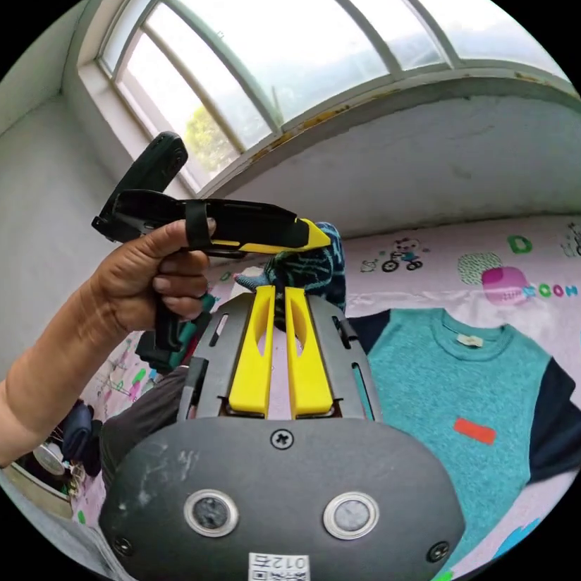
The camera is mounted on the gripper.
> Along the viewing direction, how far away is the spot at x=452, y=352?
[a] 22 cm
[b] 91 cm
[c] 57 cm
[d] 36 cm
[d] 36 cm
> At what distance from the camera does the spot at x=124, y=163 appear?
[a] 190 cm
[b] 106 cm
[b] 106 cm
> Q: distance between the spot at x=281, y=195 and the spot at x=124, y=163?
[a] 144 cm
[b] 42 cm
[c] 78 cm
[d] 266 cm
[a] 144 cm
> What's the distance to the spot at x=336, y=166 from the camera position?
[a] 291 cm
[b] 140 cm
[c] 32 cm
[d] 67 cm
[d] 67 cm
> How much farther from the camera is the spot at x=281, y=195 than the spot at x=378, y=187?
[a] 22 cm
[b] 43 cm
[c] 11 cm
[a] 22 cm
